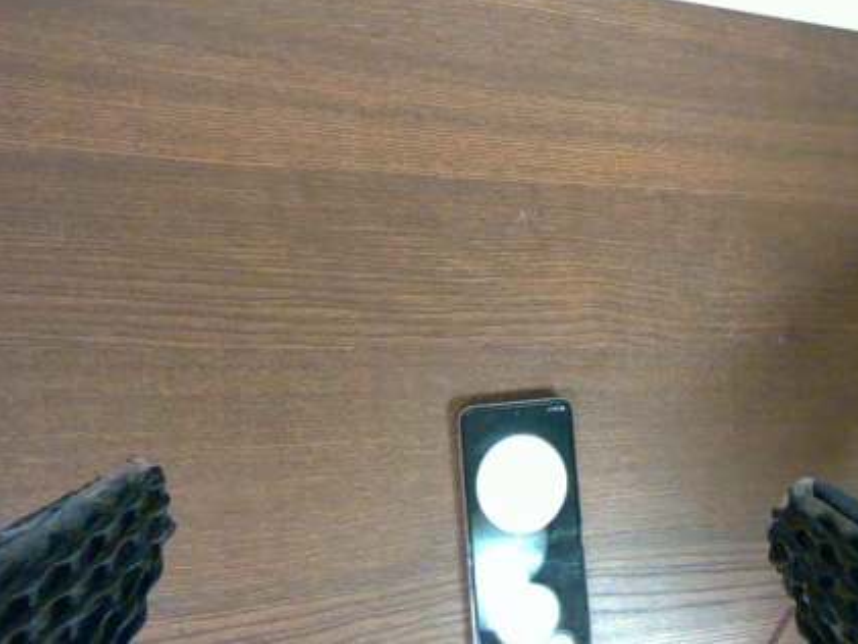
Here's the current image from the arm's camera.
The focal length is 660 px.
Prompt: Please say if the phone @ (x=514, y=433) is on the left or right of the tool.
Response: right

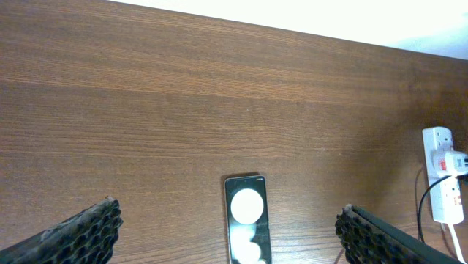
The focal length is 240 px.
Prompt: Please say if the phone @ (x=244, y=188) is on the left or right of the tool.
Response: right

